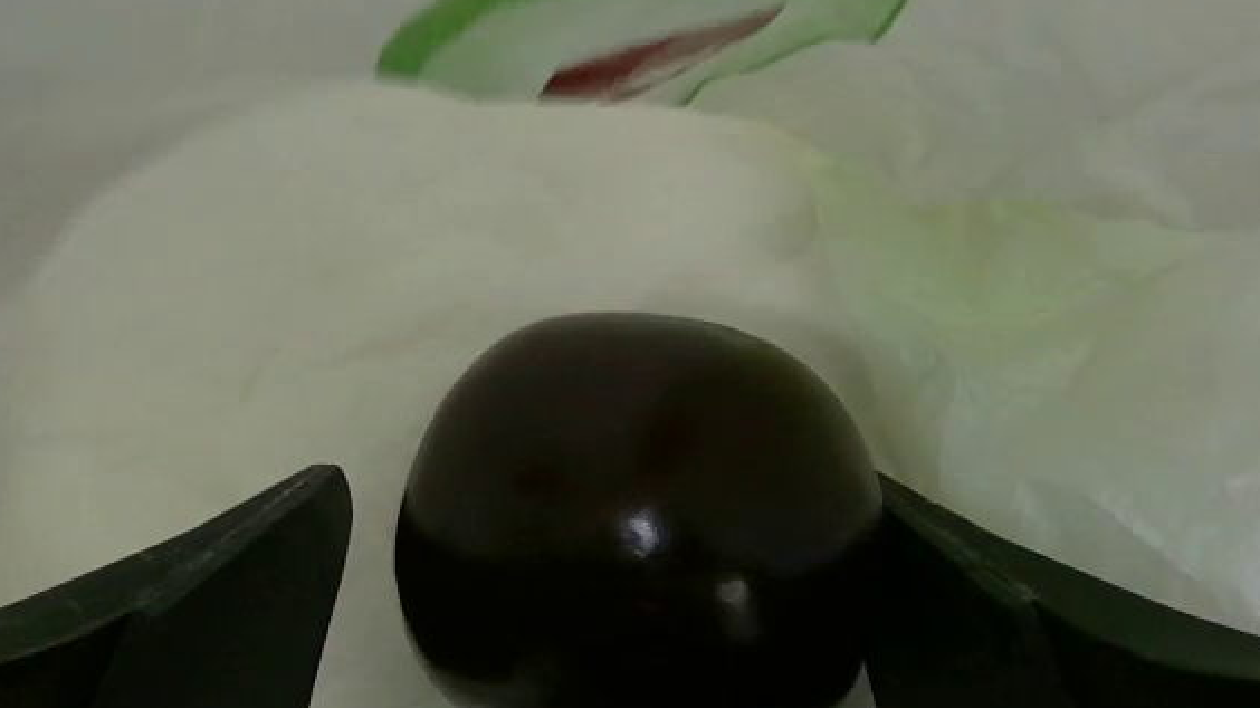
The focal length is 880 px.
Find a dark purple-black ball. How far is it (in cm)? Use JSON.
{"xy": [637, 523], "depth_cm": 10.5}
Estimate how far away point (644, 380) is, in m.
0.116
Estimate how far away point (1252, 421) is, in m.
0.132
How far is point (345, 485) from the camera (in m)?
0.150
